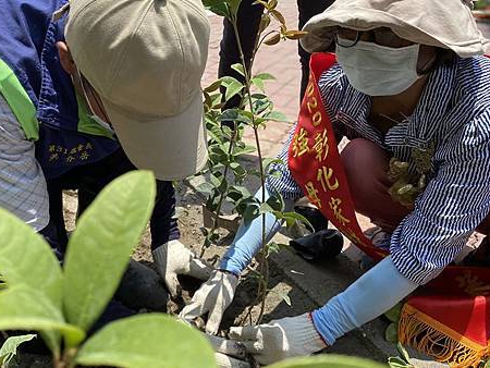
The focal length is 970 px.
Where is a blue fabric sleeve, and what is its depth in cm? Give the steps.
Position in the image: (363, 301)
Edge pixels: (318, 331), (402, 274)
Size in pixels = √((402 - 318)² + (331 - 274)²) = 102 px
Actual size ≈ 17.2 cm
Depth = focal length · actual size / size in pixels = 970 · 17.2 / 102 = 163.6 cm
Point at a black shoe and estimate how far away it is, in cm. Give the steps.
Position in the image: (319, 245)
Edge pixels: (293, 248), (342, 241)
Size in pixels = √((342 - 293)² + (248 - 241)²) = 49 px
Actual size ≈ 10.1 cm
Depth = focal length · actual size / size in pixels = 970 · 10.1 / 49 = 199.9 cm
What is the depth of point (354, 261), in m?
2.012
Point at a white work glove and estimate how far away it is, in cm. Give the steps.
Position in the image: (211, 299)
Edge pixels: (192, 321), (231, 273)
Size in pixels = √((231 - 192)² + (321 - 273)²) = 62 px
Actual size ≈ 11.3 cm
Depth = focal length · actual size / size in pixels = 970 · 11.3 / 62 = 176.8 cm
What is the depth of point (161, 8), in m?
1.353
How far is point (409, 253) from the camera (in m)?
1.626
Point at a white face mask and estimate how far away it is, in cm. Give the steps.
Position in the image: (379, 68)
Edge pixels: (339, 63), (417, 73)
Size in pixels = √((417 - 339)² + (73 - 63)²) = 79 px
Actual size ≈ 13.4 cm
Depth = focal length · actual size / size in pixels = 970 · 13.4 / 79 = 164.5 cm
